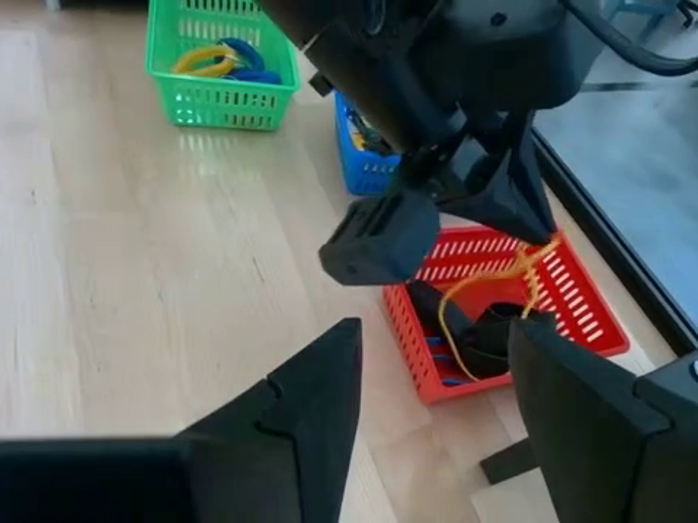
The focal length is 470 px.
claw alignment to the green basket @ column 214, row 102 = Left 15.8 centimeters, up 4.0 centimeters.
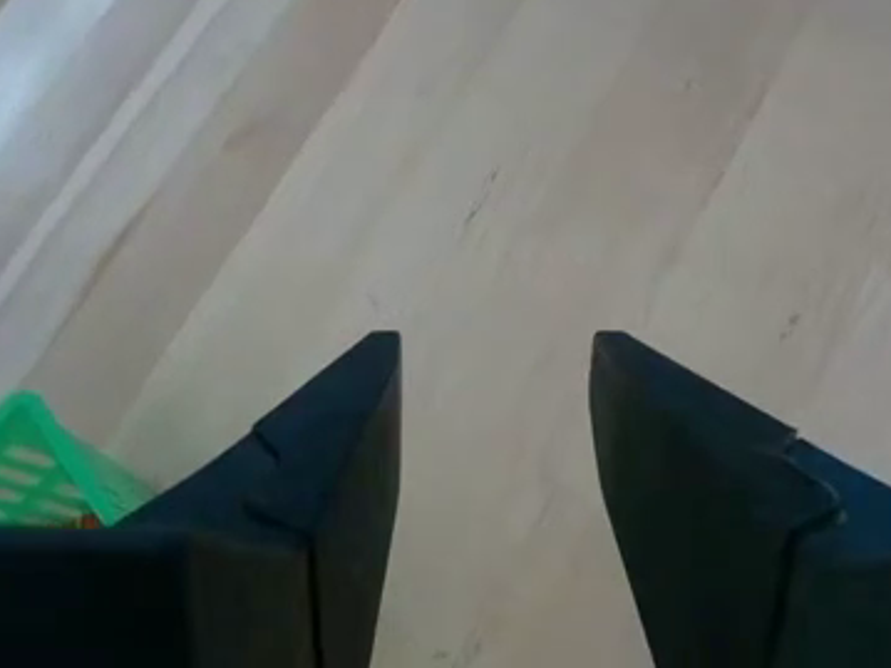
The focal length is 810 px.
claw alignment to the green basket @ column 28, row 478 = Left 12.6 centimeters, down 9.4 centimeters.
